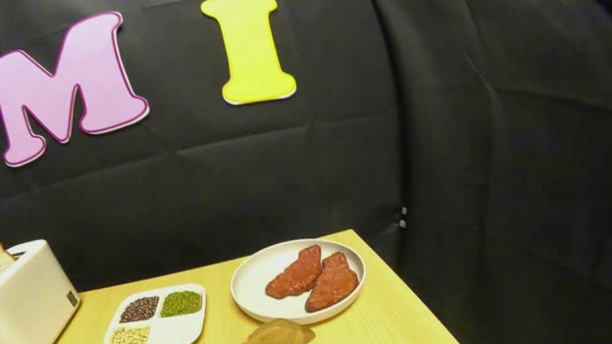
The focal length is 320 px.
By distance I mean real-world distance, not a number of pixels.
est. distance the spot at (135,111) to the spot at (189,318):
47.7 cm
nearer the camera, the spot at (65,312) or the spot at (381,55):
The spot at (65,312)
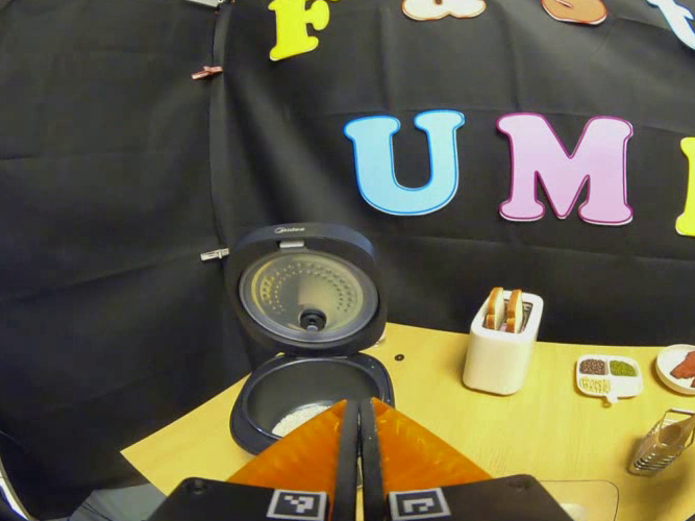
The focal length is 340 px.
est. distance the spot at (295,219) to the open rice cooker at (309,386):
67.1 cm
nearer the camera, the spot at (244,367) or the open rice cooker at (309,386):
The open rice cooker at (309,386)
